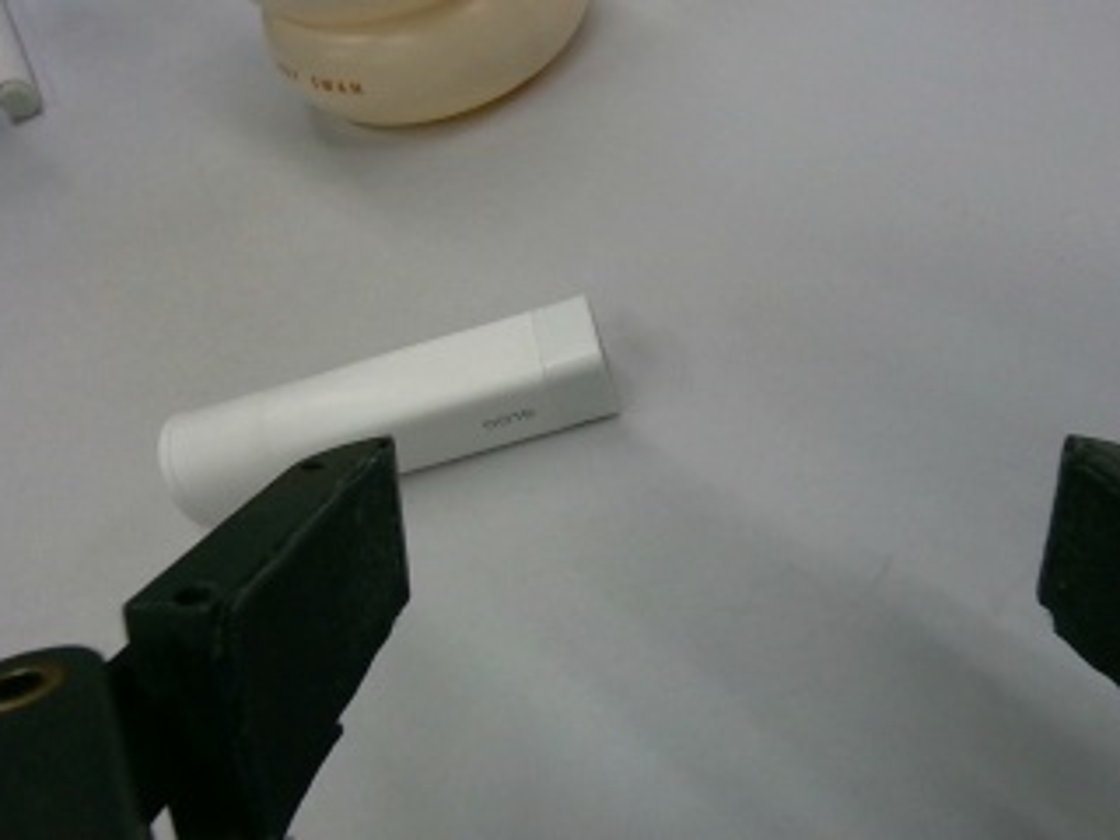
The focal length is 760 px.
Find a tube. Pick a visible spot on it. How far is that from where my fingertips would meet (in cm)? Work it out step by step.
Where the fingertips would meet: pixel (713, 464), depth ≈ 11.2 cm
Tube: pixel (393, 407), depth ≈ 14.8 cm
Ahead = object depth - fingertip depth = 14.8 - 11.2 = 3.6 cm
Right of the fingertips ≈ -5.9 cm
Down from the fingertips ≈ -0.9 cm
Distance = sqrt(ahead^2 + right^2 + down^2) = sqrt(3.6^2 + (-5.9)^2 + (-0.9)^2) = 7.0 cm
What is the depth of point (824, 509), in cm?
14.1
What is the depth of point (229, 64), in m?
0.273
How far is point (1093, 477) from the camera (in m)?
0.081
